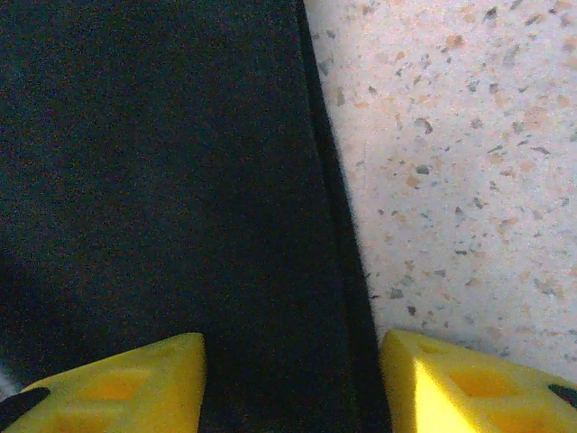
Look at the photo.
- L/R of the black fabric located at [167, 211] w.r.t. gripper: left
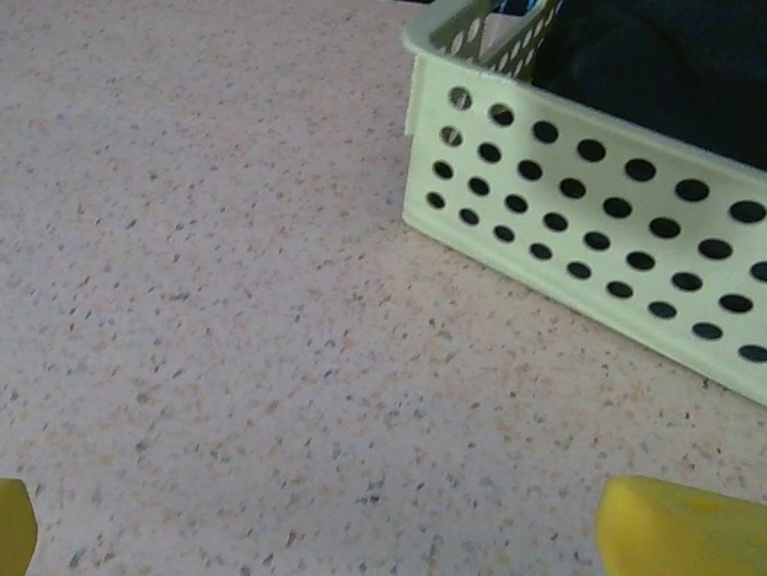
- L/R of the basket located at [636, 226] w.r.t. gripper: right
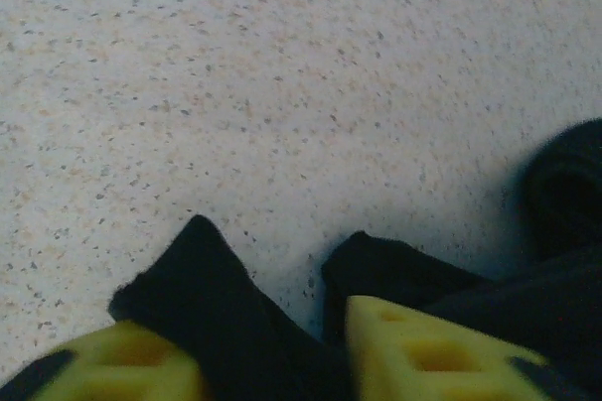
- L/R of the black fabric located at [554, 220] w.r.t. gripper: right
